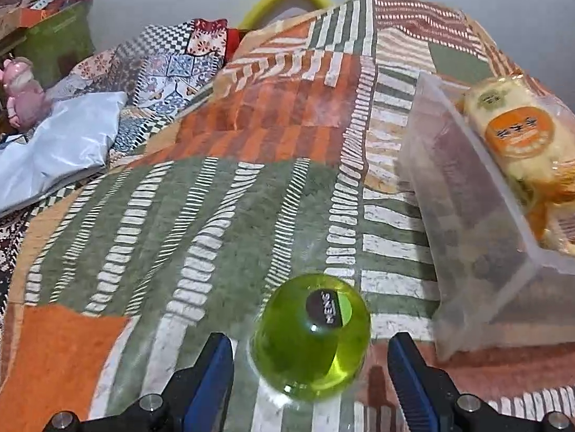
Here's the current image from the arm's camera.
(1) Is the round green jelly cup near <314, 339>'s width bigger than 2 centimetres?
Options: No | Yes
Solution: Yes
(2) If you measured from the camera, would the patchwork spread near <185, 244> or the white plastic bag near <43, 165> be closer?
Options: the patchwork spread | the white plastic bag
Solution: the patchwork spread
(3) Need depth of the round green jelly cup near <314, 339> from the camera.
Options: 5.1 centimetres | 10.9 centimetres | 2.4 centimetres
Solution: 10.9 centimetres
